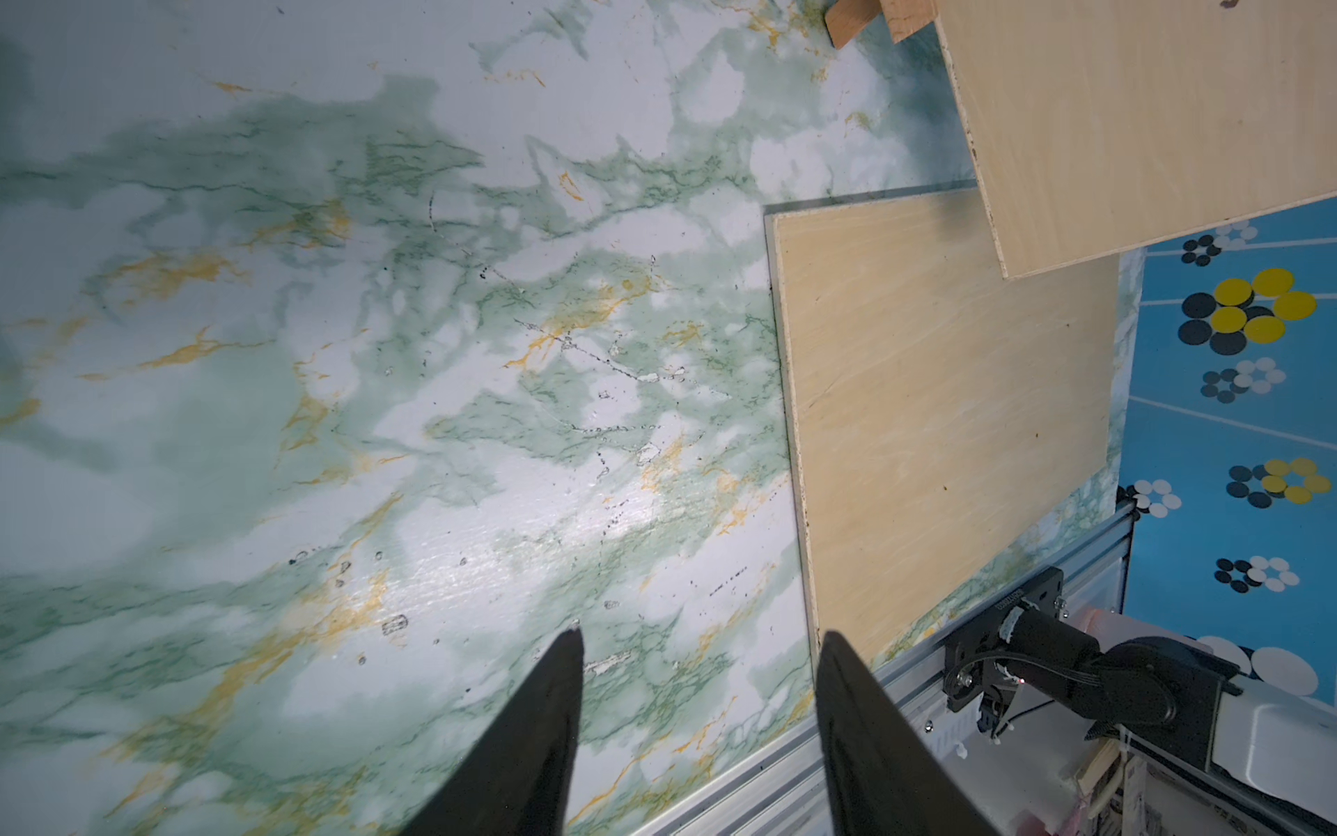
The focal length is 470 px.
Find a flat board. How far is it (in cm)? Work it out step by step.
Position in the image: (941, 406)
Endpoints: (937, 193), (976, 573)
Size in pixels = sqrt((976 - 937)^2 + (573 - 193)^2) = 382 px
Real size: about 30.4 cm
Distance = focal length * real size / size in pixels = 470 * 30.4 / 382 = 37.4 cm
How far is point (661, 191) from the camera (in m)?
0.219
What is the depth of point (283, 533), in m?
0.164
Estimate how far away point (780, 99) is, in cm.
24.6
